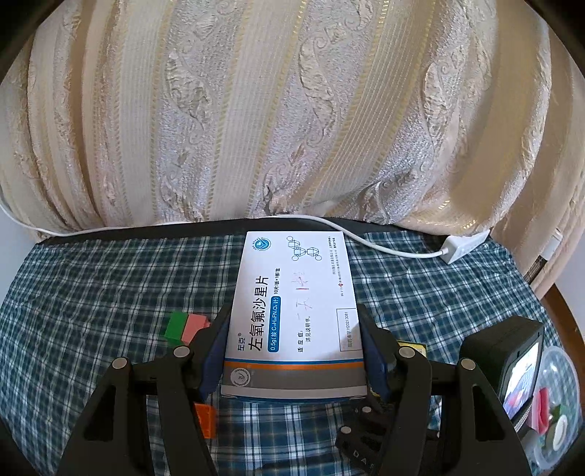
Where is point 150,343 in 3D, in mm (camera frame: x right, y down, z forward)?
(-160, 107, 198)

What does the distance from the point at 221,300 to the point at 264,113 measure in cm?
24.2

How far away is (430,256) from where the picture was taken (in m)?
0.311

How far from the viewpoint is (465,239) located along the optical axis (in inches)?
12.33

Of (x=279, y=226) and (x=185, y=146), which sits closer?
(x=185, y=146)

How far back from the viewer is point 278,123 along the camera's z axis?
265mm

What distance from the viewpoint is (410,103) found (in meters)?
0.191

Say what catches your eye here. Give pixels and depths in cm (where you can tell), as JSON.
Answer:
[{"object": "blue plaid cloth", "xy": [91, 292]}, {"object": "white medicine box", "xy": [292, 292], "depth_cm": 11.5}, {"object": "clear container", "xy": [559, 399]}]

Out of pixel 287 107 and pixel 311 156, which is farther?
pixel 311 156

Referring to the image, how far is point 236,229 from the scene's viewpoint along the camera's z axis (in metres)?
0.356

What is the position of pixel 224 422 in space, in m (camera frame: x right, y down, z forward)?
(-0.062, 0.156, 0.150)

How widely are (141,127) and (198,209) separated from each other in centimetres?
17.3

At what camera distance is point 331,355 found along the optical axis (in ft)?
0.312

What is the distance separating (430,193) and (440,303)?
0.209 m

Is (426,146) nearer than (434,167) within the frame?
Yes

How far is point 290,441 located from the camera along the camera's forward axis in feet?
0.467

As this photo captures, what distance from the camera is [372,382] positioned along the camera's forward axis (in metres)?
0.076

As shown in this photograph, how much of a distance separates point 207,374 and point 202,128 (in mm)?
294
